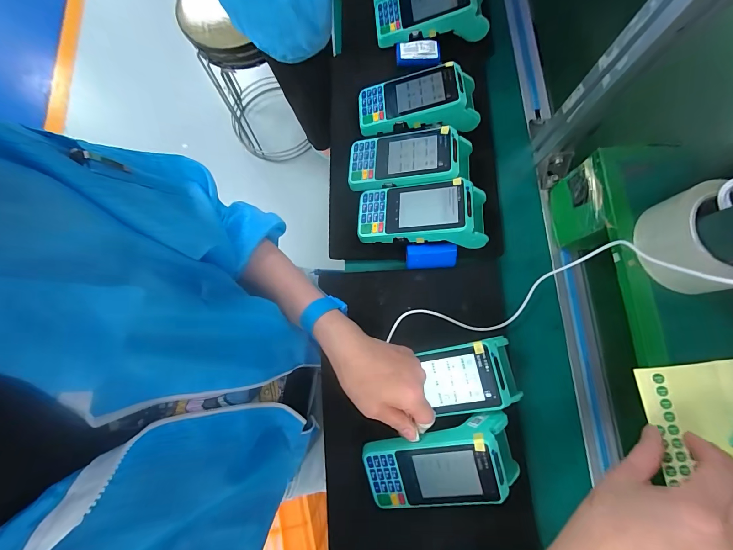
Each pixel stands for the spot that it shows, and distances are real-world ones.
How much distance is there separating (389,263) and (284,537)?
0.595 m

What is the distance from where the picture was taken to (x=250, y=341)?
1.079ft

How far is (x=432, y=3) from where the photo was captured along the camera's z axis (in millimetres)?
468

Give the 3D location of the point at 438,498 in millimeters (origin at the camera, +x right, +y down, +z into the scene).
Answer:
(80, 248, 353)

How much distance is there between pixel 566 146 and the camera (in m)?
0.433

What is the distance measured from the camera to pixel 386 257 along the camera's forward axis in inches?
17.73

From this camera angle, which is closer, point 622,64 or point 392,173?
point 622,64

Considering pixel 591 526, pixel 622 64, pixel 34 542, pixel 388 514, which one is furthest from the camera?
pixel 388 514

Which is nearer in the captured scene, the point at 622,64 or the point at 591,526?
the point at 591,526

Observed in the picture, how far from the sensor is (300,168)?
1288 mm

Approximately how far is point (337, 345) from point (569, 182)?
0.371 metres

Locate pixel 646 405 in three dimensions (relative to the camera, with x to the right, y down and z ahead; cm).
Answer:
(27.9, 13.0, 31.6)

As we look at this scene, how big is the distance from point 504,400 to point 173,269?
1.173 ft

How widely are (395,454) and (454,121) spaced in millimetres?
435

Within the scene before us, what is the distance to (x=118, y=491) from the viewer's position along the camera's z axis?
0.217m

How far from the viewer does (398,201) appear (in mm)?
428

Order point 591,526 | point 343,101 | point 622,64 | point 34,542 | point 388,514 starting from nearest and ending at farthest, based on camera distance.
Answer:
point 34,542 → point 591,526 → point 622,64 → point 388,514 → point 343,101

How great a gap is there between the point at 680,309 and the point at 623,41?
0.279 m

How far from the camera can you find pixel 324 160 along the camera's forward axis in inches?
49.45

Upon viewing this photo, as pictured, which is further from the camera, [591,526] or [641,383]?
[641,383]

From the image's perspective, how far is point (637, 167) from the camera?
36.5 centimetres

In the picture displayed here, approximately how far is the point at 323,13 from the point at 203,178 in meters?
0.430

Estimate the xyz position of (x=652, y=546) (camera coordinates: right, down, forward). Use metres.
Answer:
(0.214, 0.203, 0.237)
